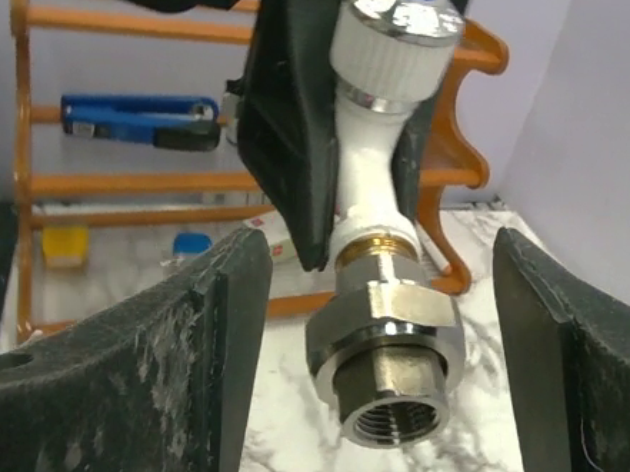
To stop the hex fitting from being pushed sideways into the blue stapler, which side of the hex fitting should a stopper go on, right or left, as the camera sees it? Left.
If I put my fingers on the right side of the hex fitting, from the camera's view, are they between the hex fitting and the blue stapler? No.
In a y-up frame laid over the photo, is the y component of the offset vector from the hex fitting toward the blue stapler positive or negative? Positive.
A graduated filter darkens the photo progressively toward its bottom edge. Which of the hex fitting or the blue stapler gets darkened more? The hex fitting.
